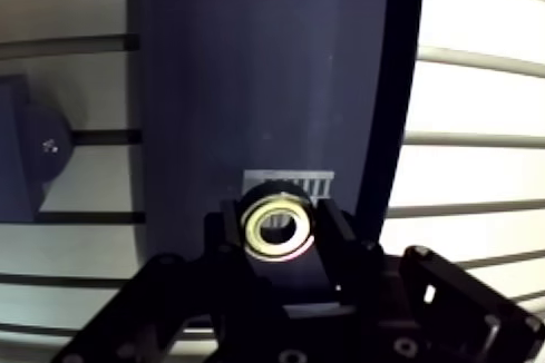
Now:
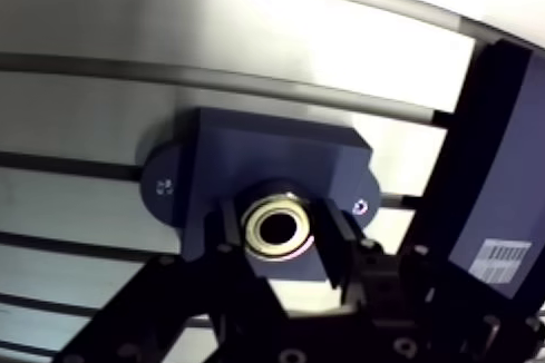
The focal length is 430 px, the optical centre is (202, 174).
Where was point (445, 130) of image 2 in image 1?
[124, 53]
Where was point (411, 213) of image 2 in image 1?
[126, 148]
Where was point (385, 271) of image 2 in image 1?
on the gripper
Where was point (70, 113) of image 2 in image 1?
out of view
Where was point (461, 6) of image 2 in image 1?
out of view
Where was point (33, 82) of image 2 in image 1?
out of view
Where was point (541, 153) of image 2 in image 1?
[282, 52]
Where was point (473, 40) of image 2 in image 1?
out of view
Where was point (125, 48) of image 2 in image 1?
out of view
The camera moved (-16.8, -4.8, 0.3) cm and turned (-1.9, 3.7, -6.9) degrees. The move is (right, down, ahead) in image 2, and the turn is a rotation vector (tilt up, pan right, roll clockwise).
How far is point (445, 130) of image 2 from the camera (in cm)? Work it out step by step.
Match in image 1: (124, 53)
Lens distortion: too large to triangulate
Depth ≈ 19.4 cm
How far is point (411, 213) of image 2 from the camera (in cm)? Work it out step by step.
Match in image 1: (126, 148)
Lens distortion: too large to triangulate
Depth ≈ 21.8 cm
